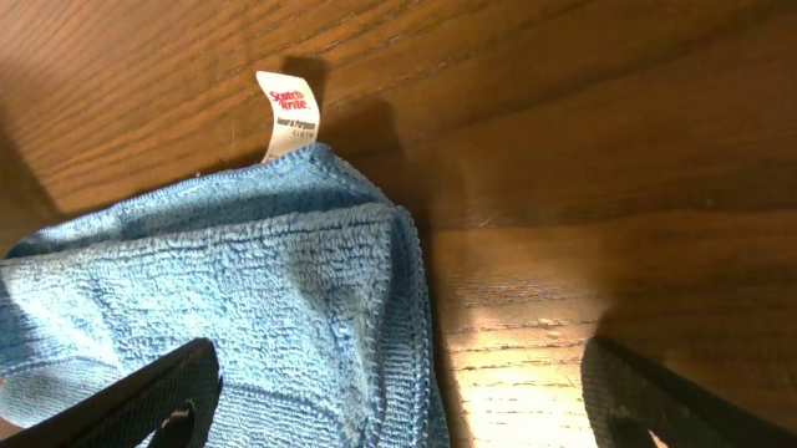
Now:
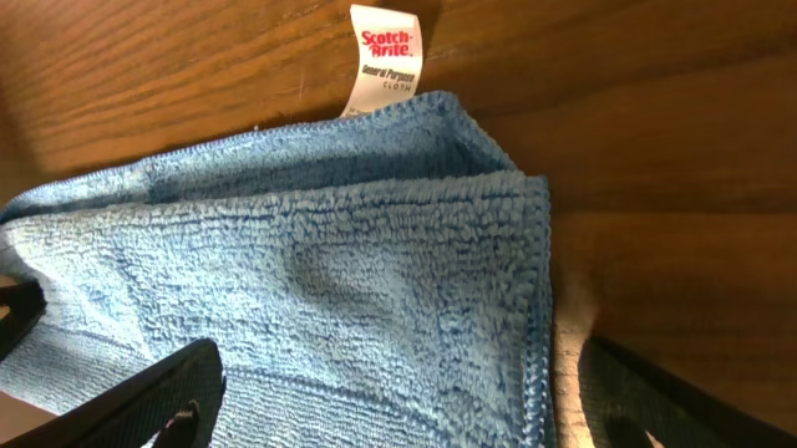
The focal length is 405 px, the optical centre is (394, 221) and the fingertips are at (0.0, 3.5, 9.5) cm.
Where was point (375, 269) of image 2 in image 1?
[286, 287]
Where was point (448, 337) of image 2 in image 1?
[342, 342]
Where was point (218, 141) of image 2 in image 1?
[172, 186]
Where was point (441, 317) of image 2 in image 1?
[333, 325]
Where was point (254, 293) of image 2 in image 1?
[203, 312]
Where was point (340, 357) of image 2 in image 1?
[272, 365]
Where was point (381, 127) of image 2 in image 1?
[283, 172]
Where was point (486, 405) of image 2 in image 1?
[363, 397]
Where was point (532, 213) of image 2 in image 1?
[382, 236]
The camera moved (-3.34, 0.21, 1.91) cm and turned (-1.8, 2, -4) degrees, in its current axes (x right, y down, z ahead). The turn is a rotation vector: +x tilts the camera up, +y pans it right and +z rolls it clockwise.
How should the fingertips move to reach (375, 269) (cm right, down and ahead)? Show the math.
Match in image 1: (286, 287)
Lens distortion: small
Corrected for the turn = (286, 287) rotated by (1.8, -2, 4) degrees = (267, 266)
Shift in x = 267 - 375 = -108 px
Pixels from centre = 267 - 394 = -127 px
Depth = (focal length * move right - pixels from centre * move ahead) / shift = (405 * (-3.34) - (-127) * 1.91) / (-108) = (-1352.7 - (-242.57)) / (-108) = -1110.13 / (-108) = 10.3 cm
Right of the camera = (x - centre x) * depth / focal length = (375 - 394) * 10.3 / 405 = -0.5 cm
Down from the camera = (y - centre y) * depth / focal length = (269 - 221) * 10.3 / 405 = 1.2 cm
From the fingertips = (right, down, depth) - fingertips = (-0.5, 1.2, 10.3) - (0.0, 3.5, 9.5) = (-0.5, -2.3, 0.8) cm
If I closed now, would that point be between the fingertips? no
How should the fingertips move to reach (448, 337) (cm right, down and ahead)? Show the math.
Match in image 1: (342, 342)
Lens distortion: small
Corrected for the turn = (342, 342) rotated by (1.8, -2, 4) degrees = (320, 325)
Shift in x = 320 - 448 = -128 px
Pixels from centre = 320 - 394 = -74 px
Depth = (focal length * move right - pixels from centre * move ahead) / shift = (405 * (-3.34) - (-74) * 1.91) / (-128) = (-1352.7 - (-141.34)) / (-128) = -1211.36 / (-128) = 9.5 cm
Right of the camera = (x - centre x) * depth / focal length = (448 - 394) * 9.5 / 405 = 1.3 cm
Down from the camera = (y - centre y) * depth / focal length = (337 - 221) * 9.5 / 405 = 2.7 cm
From the fingertips = (right, down, depth) - fingertips = (1.3, 2.7, 9.5) - (0.0, 3.5, 9.5) = (1.3, -0.8, 0.0) cm
If I closed now, would that point be between the fingertips? yes
